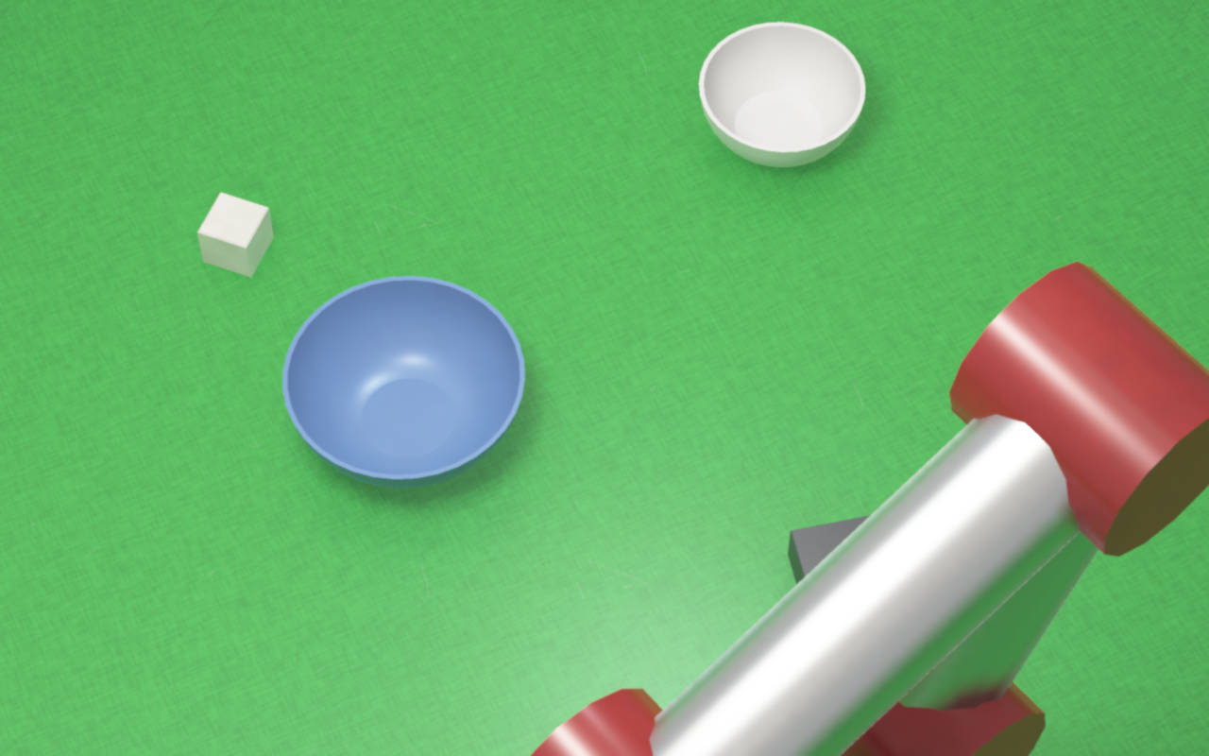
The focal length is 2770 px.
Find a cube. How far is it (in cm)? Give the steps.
Pixel: (235, 234)
Endpoints: (224, 267), (247, 200)
Size in the image = √((247 - 224)² + (267 - 200)²) = 71 px
Physical size ≈ 4.7 cm
Depth = focal length · physical size / size in the image = 2770 · 4.7 / 71 = 183.4 cm
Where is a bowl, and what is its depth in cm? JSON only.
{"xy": [403, 381], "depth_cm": 177.4}
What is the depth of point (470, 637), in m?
1.68
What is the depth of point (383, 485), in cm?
169.2
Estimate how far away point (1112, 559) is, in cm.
170.9
